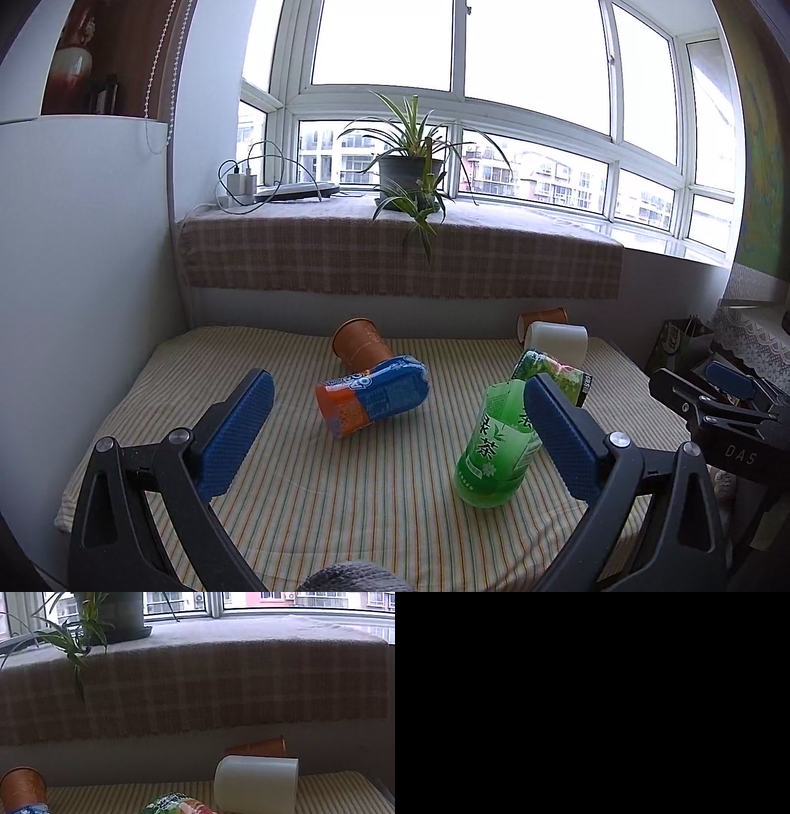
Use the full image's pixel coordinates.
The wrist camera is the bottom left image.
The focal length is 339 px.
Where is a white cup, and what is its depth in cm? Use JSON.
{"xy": [256, 786], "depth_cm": 37.9}
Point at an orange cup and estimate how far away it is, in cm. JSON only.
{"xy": [259, 745], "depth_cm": 45.2}
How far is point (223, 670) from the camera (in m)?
0.481
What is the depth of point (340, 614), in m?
1.138
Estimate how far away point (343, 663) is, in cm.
46.6
